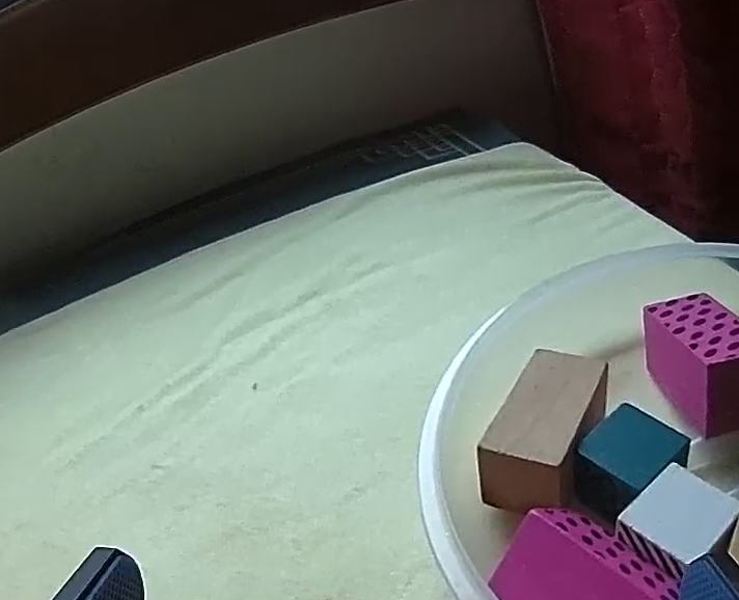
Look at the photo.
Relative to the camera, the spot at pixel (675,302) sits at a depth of 9 inches.
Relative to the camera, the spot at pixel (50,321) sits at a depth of 17 inches.
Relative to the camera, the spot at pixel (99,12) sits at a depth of 18 inches.
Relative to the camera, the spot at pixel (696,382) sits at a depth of 8 inches.
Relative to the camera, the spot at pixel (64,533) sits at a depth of 10 inches.
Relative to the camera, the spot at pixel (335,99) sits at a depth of 22 inches.
